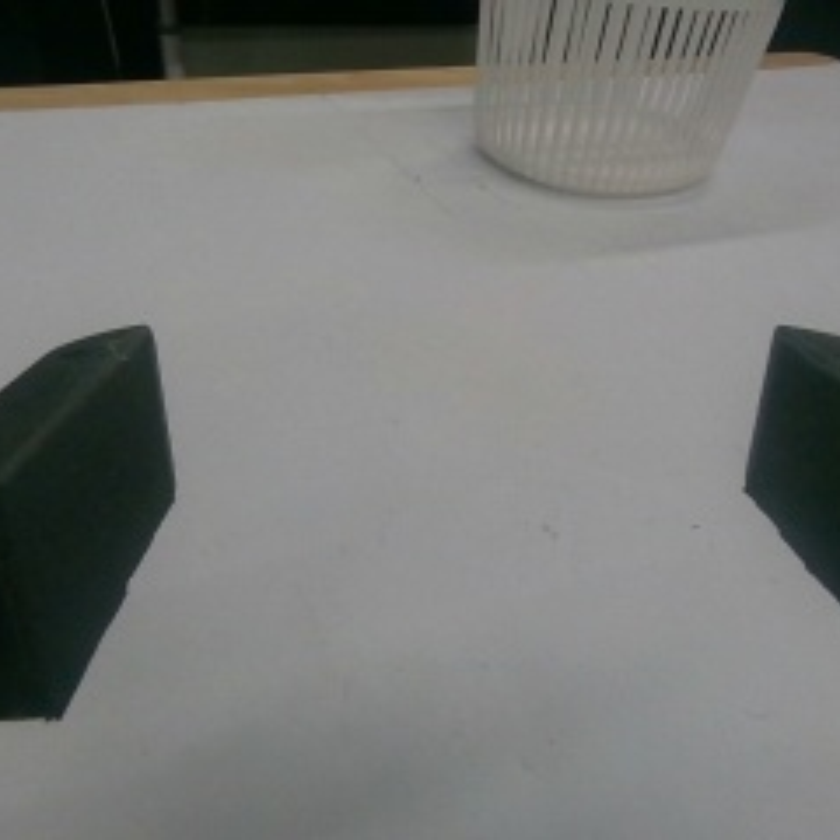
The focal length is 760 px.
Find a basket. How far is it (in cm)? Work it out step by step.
Location: (617, 78)
Endpoints: (477, 98), (740, 98)
Apparent size = 740 - 477 = 263 px
Physical size ≈ 11.7 cm
Depth = focal length × physical size / apparent size = 760 × 11.7 / 263 = 33.8 cm
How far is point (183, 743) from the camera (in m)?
0.140
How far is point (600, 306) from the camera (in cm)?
27.7
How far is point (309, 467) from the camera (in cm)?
19.9
